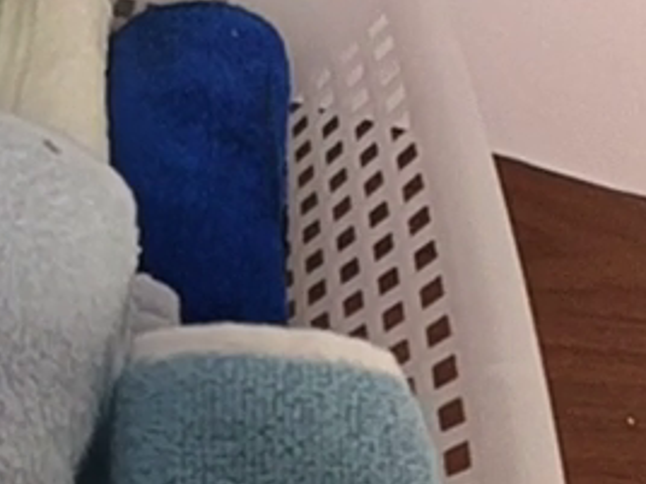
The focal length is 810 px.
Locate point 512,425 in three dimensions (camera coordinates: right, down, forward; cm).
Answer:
(4.0, 3.8, 16.3)

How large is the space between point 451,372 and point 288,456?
2.83 inches

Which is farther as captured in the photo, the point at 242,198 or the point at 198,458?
the point at 242,198

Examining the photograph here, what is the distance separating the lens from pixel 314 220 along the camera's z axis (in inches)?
9.58

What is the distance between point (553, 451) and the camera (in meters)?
0.161

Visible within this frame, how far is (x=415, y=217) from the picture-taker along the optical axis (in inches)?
8.17

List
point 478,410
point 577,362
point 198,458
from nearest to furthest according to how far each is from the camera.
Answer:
1. point 198,458
2. point 478,410
3. point 577,362

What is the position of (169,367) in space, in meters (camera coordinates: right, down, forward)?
(-0.025, 0.020, 0.128)

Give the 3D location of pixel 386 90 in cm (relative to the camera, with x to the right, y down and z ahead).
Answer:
(1.9, -4.4, 23.2)

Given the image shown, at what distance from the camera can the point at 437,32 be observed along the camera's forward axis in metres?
0.228

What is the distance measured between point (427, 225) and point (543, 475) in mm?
70

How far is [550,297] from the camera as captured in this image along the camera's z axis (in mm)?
346

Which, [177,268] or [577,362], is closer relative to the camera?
[177,268]

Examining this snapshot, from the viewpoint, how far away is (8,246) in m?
0.119

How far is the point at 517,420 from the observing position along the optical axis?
164mm

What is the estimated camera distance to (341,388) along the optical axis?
130 millimetres

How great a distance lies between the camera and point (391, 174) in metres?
0.220

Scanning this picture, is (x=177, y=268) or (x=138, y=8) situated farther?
(x=138, y=8)

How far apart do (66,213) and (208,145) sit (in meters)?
0.096

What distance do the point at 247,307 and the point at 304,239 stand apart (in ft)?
0.148

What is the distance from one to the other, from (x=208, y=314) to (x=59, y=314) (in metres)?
0.081

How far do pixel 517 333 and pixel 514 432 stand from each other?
0.92 inches

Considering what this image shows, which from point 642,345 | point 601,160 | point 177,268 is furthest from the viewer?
point 601,160
